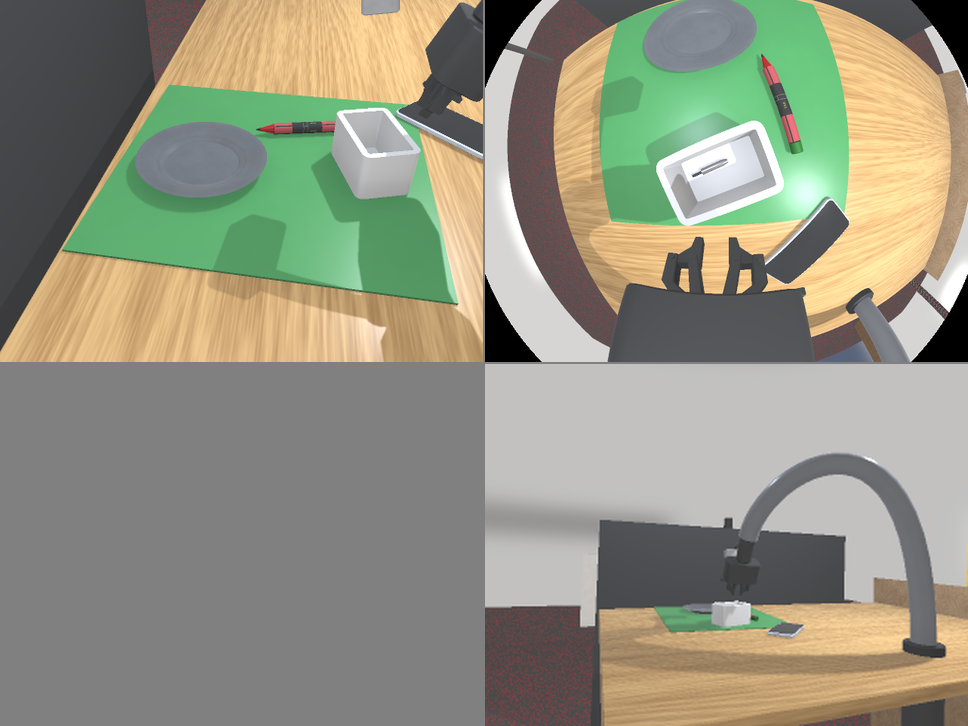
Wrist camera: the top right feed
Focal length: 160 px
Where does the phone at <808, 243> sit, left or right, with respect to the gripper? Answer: Right.
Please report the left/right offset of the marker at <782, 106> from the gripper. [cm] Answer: 7.6 cm right.
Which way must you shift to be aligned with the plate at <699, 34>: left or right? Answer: Left.
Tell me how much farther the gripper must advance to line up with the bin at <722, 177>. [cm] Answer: 9.9 cm.
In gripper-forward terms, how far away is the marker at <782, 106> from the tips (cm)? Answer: 12.0 cm.
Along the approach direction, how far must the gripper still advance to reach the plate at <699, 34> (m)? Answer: 0.183 m.
